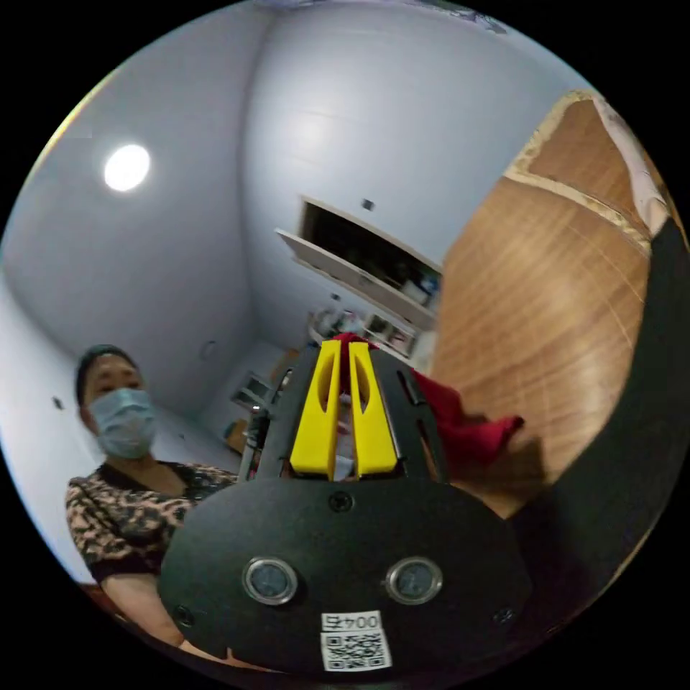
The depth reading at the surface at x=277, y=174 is 2.2 m.
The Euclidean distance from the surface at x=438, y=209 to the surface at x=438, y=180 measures 0.3 m.
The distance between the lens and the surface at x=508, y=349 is 0.5 m.
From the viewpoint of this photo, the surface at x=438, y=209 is 1.8 m away.
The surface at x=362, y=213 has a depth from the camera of 2.3 m.
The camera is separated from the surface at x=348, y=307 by 3.8 m.
